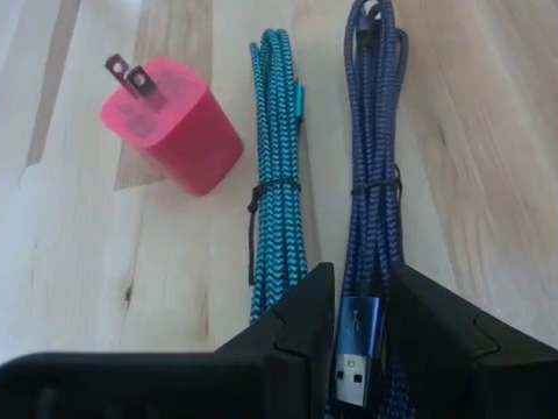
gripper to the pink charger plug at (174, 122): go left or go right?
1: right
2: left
2
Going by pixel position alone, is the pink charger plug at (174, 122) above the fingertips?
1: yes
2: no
1
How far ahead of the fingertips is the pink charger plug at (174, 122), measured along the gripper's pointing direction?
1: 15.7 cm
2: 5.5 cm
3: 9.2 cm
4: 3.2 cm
4
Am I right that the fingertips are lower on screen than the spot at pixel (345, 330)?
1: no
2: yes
1
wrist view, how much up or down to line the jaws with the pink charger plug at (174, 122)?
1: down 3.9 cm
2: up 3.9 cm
2
